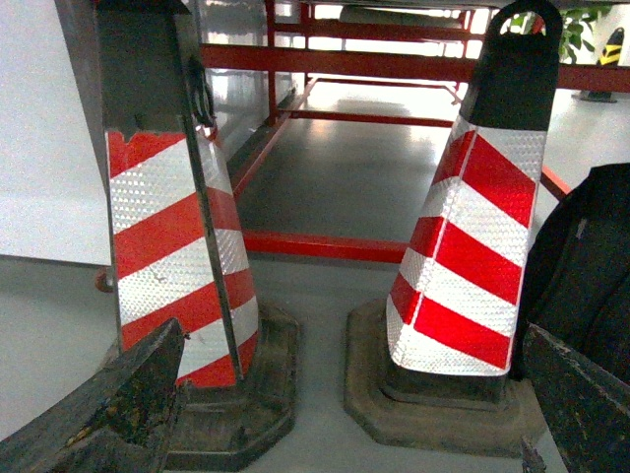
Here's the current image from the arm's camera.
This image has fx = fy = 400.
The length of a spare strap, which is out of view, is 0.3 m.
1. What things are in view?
There are striped traffic markers with dark bases, a red metal frame, a white panel, a dark object at the right, some green leaves and the gripper's jaws.
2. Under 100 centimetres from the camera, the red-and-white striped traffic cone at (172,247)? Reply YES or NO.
YES.
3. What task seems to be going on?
The open gripper is facing two striped traffic markers, perhaps to handle one, but the exact task isn't clear.
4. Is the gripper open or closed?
The gripper looks open, with its two dark jaws wide apart.
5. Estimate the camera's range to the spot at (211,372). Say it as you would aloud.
Sixty-three centimetres.
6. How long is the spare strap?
The spare strap is 0.3 m long.
